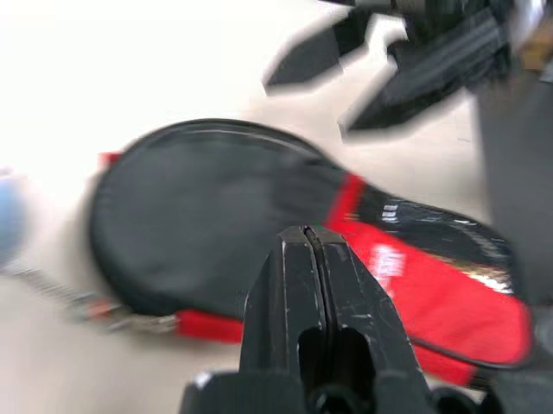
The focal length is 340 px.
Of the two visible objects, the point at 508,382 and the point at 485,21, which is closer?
the point at 508,382

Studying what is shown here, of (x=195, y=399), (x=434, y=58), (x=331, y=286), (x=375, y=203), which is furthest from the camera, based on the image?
(x=375, y=203)

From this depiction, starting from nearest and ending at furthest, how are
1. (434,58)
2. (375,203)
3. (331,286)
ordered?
(331,286) → (434,58) → (375,203)

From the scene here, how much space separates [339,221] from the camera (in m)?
0.220

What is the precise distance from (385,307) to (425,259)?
154mm

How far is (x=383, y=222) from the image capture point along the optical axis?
0.225 meters

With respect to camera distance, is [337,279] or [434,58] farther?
[434,58]

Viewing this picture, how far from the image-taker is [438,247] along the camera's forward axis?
213 millimetres

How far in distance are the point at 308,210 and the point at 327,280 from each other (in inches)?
6.15

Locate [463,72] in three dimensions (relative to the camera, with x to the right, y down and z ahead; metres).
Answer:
(0.087, -0.064, 0.157)

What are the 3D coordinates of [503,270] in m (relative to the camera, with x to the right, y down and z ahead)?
(0.138, 0.038, 0.206)

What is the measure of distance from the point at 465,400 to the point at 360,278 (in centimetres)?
2.7

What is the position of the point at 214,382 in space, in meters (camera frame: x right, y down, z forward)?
(-0.009, 0.026, 0.050)

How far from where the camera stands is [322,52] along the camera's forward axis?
0.693 feet

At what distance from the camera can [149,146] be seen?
0.773ft

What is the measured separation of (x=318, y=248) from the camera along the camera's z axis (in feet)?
0.255

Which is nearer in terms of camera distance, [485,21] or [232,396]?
[232,396]

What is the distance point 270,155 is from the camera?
0.254 metres

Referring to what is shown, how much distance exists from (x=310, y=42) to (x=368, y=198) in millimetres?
109

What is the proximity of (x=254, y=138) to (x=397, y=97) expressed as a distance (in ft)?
0.423

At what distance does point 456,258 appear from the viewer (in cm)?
20.9

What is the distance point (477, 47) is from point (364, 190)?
111mm

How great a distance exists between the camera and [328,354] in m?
0.062
